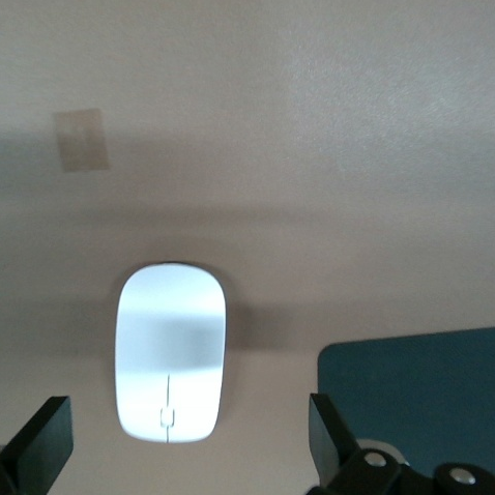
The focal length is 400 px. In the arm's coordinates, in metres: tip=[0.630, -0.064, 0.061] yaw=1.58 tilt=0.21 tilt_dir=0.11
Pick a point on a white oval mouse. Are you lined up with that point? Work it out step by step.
White oval mouse: at (171, 308)
Where the gripper would land: (196, 335)
Gap right in the picture ≈ -0.013 m
Gap up in the picture ≈ 0.015 m
Picture right, in the arm's axes = (cos(yaw), sin(yaw)) = (cos(1.58), sin(1.58)) = (-0.009, 1.000)
Picture up, in the arm's axes = (-sin(yaw), cos(yaw)) = (-1.000, -0.009)
Move = gap right · picture right + gap up · picture up = -0.013 · (-0.009, 1.000) + 0.015 · (-1.000, -0.009) = (-0.015, -0.013) m
Goal = tip + move = (0.630, -0.064) + (-0.015, -0.013) = (0.615, -0.077) m
Distance to move = √((-0.015)² + (-0.013)²) = 0.01985 m
Lined up (within 0.02 m)? 0.01985 < 0.02, so yes
